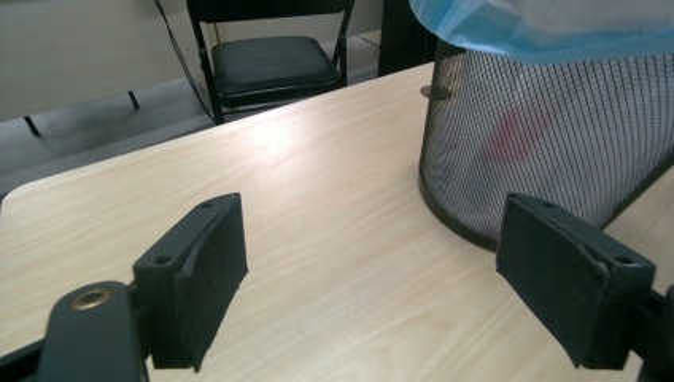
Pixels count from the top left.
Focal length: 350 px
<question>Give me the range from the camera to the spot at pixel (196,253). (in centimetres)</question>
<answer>Measured from the camera, the spot at pixel (196,253) is 7.1 cm away.</answer>
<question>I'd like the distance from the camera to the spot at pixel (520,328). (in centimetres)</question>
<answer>The depth of the spot at pixel (520,328) is 26.7 cm.</answer>
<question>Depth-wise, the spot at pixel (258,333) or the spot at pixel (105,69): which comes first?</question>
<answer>Of the two, the spot at pixel (258,333) and the spot at pixel (105,69), the one nearest the camera is the spot at pixel (258,333).</answer>
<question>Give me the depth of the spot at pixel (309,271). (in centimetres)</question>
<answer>The spot at pixel (309,271) has a depth from the camera of 30.0 cm.</answer>
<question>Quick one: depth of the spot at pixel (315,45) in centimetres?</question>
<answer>The picture puts the spot at pixel (315,45) at a depth of 129.8 cm.</answer>
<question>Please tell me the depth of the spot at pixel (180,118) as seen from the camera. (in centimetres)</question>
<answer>The camera is separated from the spot at pixel (180,118) by 168.2 cm.</answer>
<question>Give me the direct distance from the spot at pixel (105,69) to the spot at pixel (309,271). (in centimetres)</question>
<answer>The 3D distance between the spot at pixel (105,69) and the spot at pixel (309,271) comes to 141.1 cm.</answer>
